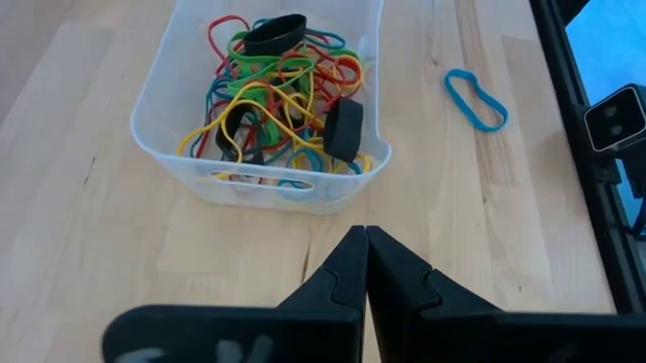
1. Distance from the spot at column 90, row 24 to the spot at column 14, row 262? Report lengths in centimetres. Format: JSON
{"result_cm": 21.4}
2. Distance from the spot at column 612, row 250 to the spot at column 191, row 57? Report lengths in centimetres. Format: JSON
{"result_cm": 37.0}
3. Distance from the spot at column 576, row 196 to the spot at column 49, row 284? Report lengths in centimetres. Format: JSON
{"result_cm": 39.5}
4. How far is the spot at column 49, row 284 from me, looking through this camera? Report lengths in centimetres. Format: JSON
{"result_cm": 20.3}
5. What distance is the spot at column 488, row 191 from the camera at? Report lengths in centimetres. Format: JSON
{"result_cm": 26.5}
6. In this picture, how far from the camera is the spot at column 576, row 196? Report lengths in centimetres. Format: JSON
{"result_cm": 27.3}
